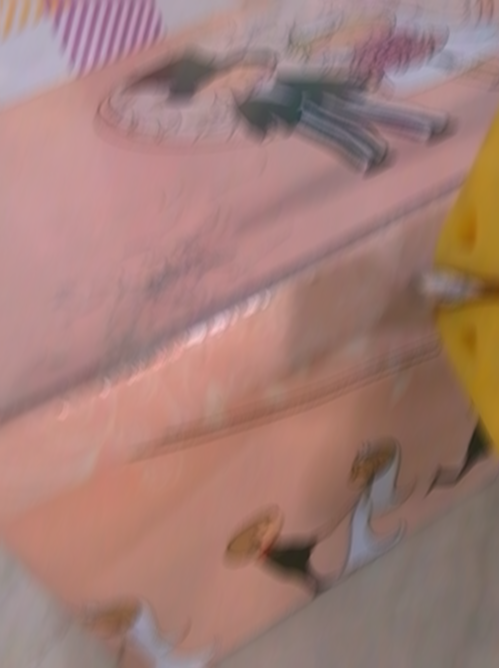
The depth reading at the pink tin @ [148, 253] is four inches.
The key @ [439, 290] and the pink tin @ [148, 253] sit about two inches from each other.
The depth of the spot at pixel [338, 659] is five inches.
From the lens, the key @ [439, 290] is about three inches away.
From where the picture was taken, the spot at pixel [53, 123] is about seven inches away.
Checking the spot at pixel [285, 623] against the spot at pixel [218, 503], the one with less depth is the spot at pixel [218, 503].
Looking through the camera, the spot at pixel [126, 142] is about six inches away.
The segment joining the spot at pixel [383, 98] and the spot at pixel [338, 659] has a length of five inches.
